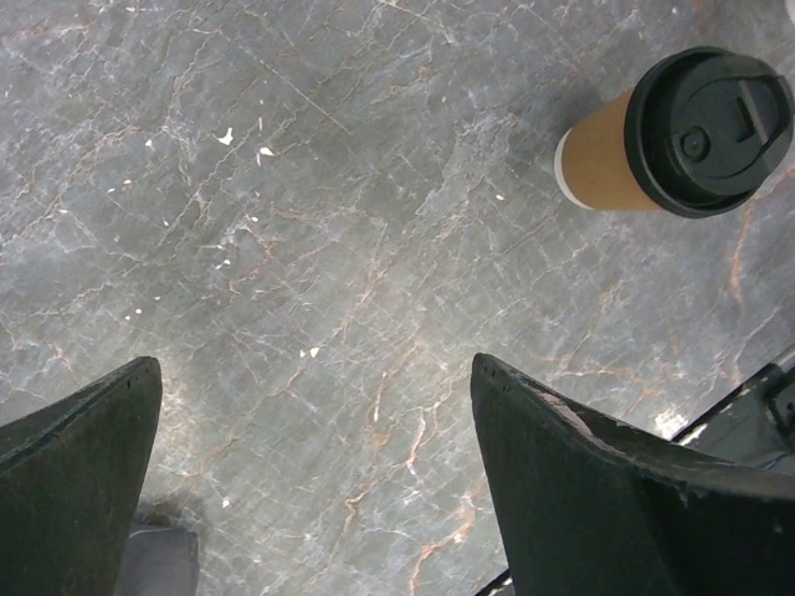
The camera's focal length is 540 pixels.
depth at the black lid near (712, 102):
27.0 centimetres
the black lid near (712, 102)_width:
8.2 centimetres
